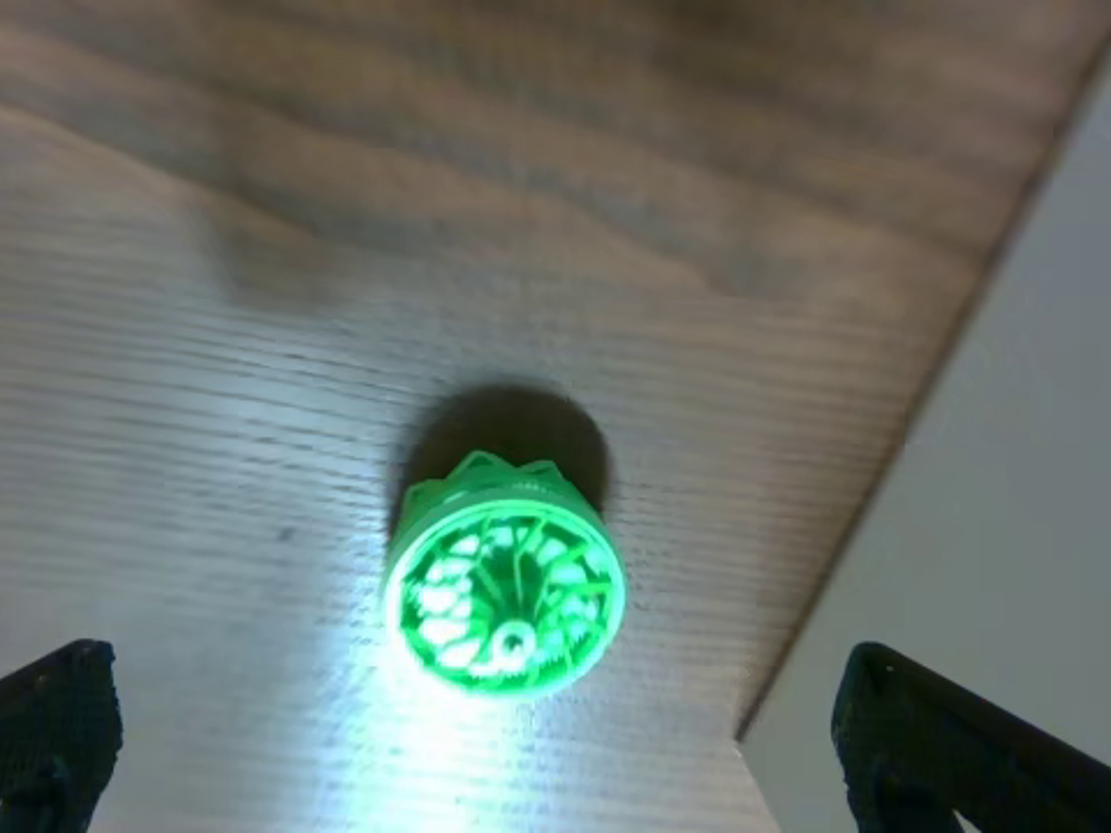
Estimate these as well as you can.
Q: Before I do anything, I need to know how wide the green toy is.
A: 1.9 inches
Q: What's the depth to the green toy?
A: 5.9 inches
